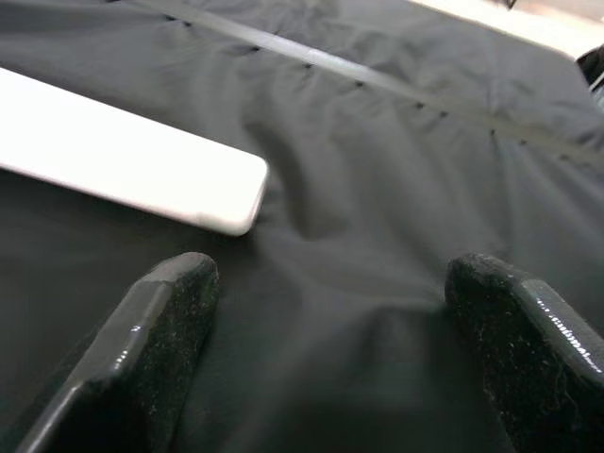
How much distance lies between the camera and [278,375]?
86 millimetres

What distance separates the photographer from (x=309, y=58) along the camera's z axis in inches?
8.25

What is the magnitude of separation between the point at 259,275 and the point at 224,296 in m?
0.01

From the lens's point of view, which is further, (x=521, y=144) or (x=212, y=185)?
(x=521, y=144)

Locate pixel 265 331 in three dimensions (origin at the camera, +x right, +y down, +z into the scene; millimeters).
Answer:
(-10, 27, 95)

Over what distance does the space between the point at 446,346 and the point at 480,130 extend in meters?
0.14

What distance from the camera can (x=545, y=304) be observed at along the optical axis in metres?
0.07

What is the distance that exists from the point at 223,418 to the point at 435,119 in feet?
0.57

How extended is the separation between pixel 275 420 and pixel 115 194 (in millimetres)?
68

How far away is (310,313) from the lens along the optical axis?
0.10 m

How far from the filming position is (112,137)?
109mm

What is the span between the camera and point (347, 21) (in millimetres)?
249

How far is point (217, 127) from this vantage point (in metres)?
0.15

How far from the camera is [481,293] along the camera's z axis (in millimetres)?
82

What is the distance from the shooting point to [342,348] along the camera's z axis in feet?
0.30

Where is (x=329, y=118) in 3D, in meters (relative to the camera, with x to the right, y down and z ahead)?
(0.011, -0.047, 0.172)

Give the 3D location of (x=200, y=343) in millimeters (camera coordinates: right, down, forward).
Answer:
(-23, 26, 83)

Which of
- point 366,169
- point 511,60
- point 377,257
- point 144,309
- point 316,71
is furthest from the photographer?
point 511,60

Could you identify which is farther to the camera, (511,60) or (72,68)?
(511,60)

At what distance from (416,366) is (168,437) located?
0.06 metres

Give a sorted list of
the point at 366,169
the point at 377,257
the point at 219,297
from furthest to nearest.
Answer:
the point at 366,169 → the point at 377,257 → the point at 219,297

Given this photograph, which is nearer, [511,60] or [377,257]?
[377,257]

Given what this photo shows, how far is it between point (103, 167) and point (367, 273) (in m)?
0.08
